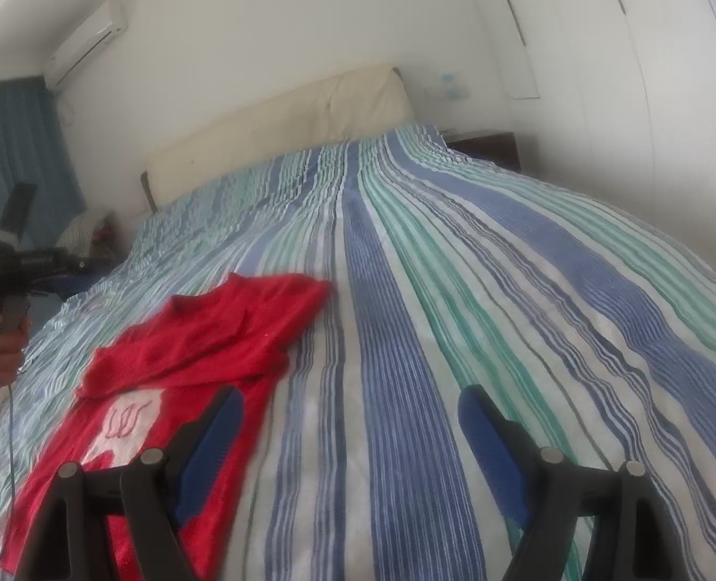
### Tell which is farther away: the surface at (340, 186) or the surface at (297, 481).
the surface at (340, 186)

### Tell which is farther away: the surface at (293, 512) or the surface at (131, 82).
the surface at (131, 82)

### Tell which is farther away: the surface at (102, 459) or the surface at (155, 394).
the surface at (155, 394)

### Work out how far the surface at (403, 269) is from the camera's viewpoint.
36 cm

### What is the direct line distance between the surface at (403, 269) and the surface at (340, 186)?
79 cm

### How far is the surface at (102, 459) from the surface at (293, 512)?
23 cm

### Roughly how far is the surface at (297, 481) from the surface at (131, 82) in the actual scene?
251 cm

